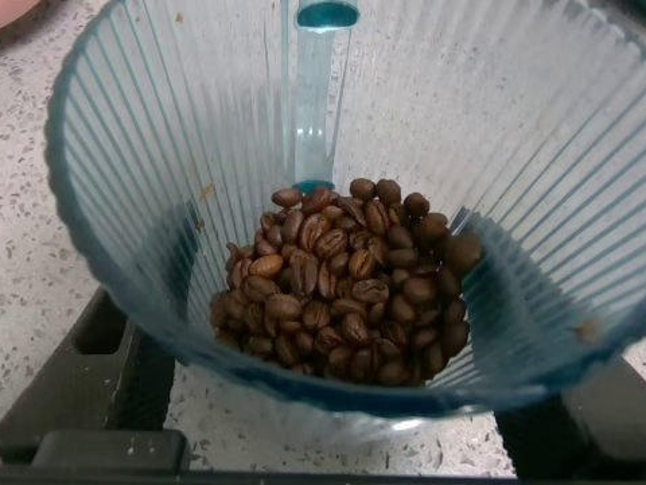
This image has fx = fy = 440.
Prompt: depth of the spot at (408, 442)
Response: Around 5.8 inches

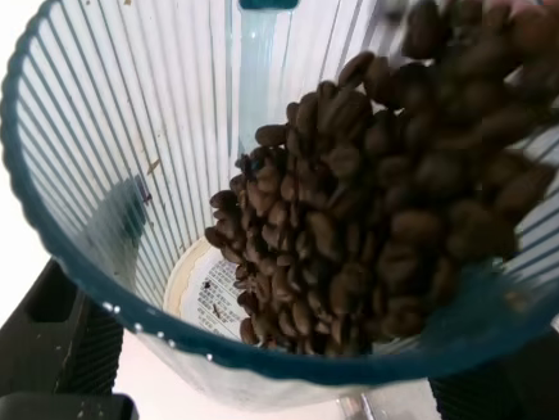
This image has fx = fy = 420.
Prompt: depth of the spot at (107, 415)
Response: Around 2.3 inches

